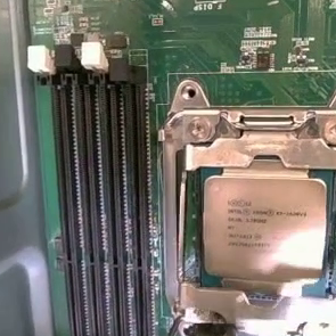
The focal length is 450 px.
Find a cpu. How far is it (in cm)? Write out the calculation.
Position in the image: (262, 229)
Edge pixels: (203, 224), (325, 230)
Size in the image = sqrt((325 - 203)^2 + (230 - 224)^2) = 122 px
True size: about 4.3 cm
Distance = focal length * true size / size in the image = 450 * 4.3 / 122 = 15.9 cm
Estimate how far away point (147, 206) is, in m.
0.175
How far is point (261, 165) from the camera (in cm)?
15.6
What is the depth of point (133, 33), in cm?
16.3
